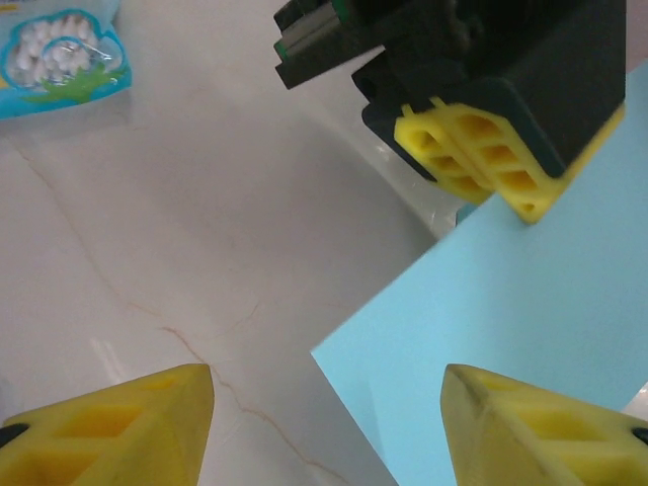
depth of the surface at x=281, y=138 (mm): 203
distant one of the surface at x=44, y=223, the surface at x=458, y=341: surface at x=44, y=223
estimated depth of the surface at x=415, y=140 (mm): 119
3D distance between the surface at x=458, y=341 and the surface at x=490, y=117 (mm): 66
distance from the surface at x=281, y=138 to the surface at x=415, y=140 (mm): 100
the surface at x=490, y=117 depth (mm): 93
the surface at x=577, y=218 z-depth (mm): 137
